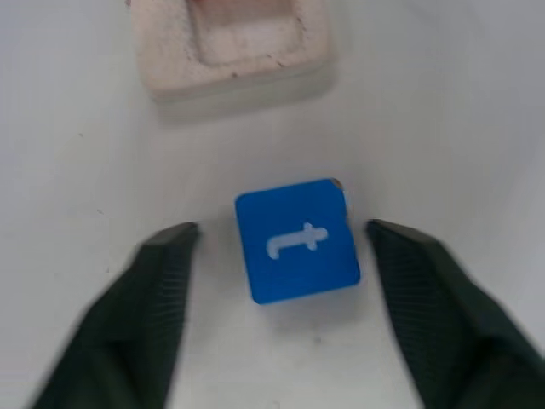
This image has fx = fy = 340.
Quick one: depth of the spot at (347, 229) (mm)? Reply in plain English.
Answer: It's roughly 92 mm from the lens.
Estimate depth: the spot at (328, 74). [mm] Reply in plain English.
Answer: It's 107 mm away.
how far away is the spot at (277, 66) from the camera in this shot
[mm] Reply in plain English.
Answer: 96 mm.
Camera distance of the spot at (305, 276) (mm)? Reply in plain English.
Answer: Approximately 90 mm.
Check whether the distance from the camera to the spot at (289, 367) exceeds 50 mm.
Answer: Yes
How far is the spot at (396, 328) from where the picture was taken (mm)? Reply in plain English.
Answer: Roughly 82 mm from the viewpoint.
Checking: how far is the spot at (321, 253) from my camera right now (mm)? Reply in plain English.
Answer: The depth is 91 mm.
